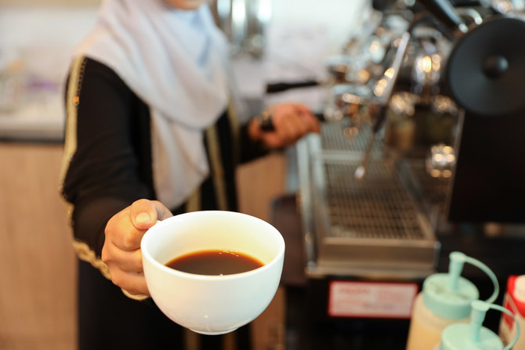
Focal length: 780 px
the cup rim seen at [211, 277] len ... 112 mm
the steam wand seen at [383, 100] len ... 193 mm
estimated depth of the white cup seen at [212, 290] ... 593 mm
